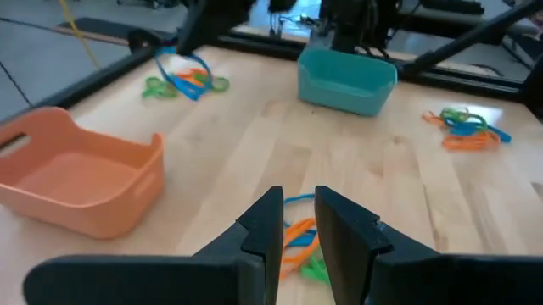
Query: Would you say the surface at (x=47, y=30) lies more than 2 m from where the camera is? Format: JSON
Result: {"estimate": true}
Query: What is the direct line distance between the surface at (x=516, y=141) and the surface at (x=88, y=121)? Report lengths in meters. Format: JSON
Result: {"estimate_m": 0.627}
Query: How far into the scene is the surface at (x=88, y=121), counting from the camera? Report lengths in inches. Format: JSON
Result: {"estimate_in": 14.6}
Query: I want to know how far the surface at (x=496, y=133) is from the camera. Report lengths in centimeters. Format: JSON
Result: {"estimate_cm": 42.3}
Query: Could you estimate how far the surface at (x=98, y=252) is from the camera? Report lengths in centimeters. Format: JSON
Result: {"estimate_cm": 23.2}
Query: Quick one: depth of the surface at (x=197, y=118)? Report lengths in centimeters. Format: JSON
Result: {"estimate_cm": 39.7}
